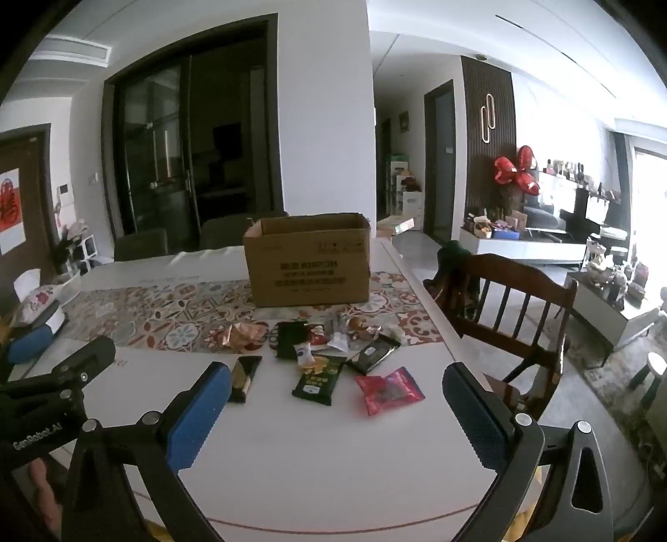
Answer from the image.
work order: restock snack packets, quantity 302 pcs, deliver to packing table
Operator: Quick check: width of the thing at column 308, row 267? Use centimetres.
Robot: 23
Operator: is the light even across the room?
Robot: no, it's very bright at the right edge
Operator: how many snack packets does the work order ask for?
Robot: 302 pcs
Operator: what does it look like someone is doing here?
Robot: it looks like a two-jawed gripper is being used to handle the small packets on the table, maybe to pack them.
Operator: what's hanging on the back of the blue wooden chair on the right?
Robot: the wooden chair on the right is actually reddish-brown, not blue.
